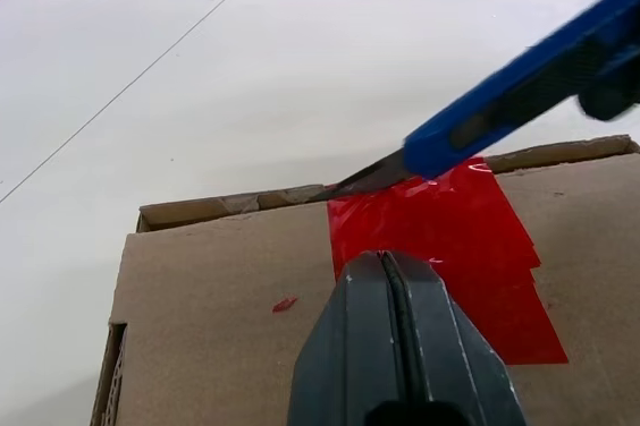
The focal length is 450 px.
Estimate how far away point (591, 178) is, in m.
0.127
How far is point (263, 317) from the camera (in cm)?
10.3
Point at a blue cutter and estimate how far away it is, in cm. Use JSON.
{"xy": [597, 42], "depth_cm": 9.0}
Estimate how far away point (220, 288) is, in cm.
10.9
